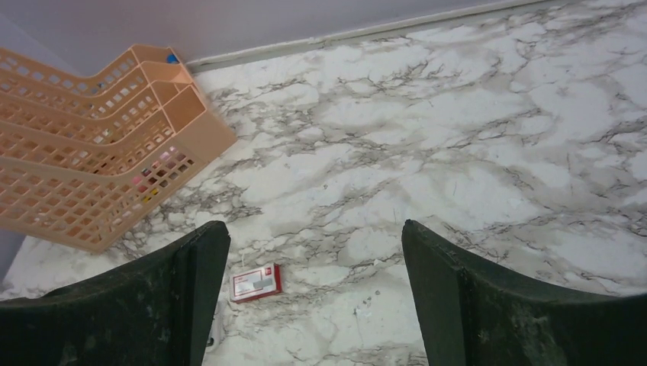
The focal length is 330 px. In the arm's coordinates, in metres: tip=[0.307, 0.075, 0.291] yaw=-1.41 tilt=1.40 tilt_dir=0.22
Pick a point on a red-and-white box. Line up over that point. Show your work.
Red-and-white box: pixel (255, 282)
Spot straight below the gripper: (402, 313)
Offset right in the picture ~ -0.184 m
Offset up in the picture ~ 0.047 m
Picture right, in the arm's axes = (cos(yaw), sin(yaw)) = (cos(-1.41), sin(-1.41)) = (0.160, -0.987)
Picture up, in the arm's axes = (-sin(yaw), cos(yaw)) = (0.987, 0.160)
Move = offset right * picture right + offset up * picture up = -0.184 * (0.160, -0.987) + 0.047 * (0.987, 0.160) = (0.017, 0.189) m
New position = tip + move = (0.307, 0.075) + (0.017, 0.189) = (0.324, 0.264) m
Length of the move = sqrt(0.017**2 + 0.189**2) = 0.190 m
Already lined up (within 0.02 m)? 0.190 >= 0.02, so no
